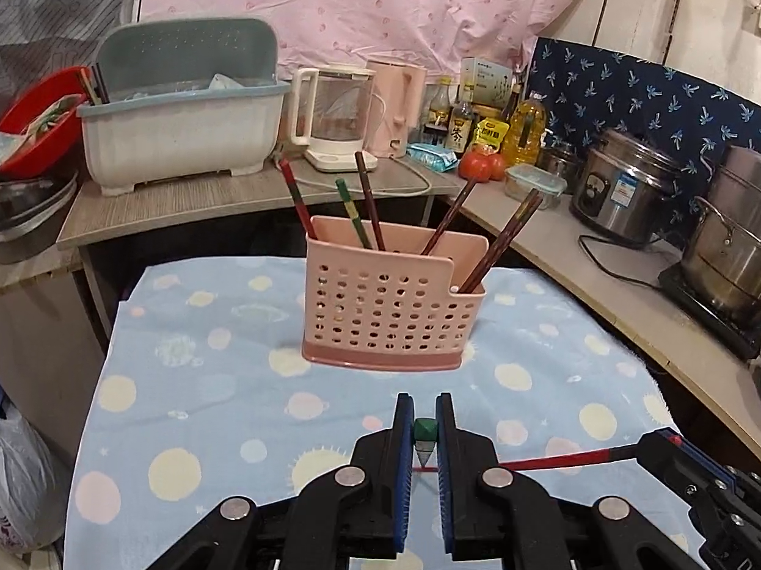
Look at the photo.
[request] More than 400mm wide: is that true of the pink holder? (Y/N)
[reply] N
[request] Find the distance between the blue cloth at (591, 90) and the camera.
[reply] 1011mm
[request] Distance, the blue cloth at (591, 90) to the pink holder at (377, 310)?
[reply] 1139mm
